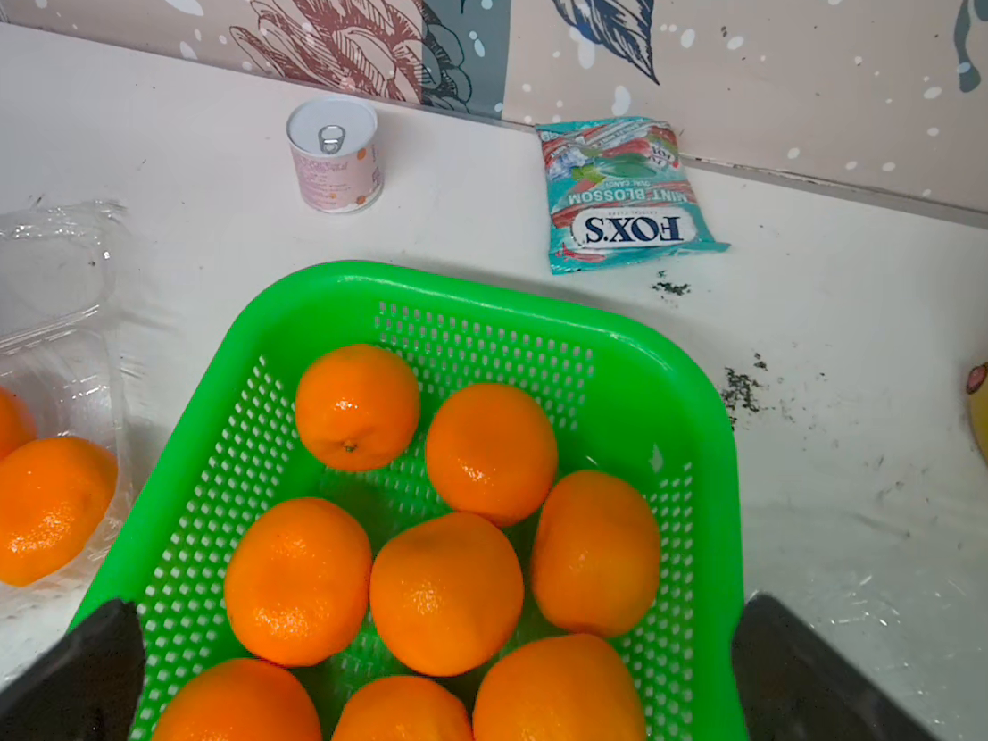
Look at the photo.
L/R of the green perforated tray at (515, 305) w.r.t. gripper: right
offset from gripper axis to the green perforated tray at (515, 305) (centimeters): right by 4.1; down by 7.4
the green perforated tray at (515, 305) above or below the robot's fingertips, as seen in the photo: above
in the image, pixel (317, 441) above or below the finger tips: above
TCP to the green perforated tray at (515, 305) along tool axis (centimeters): 23.9
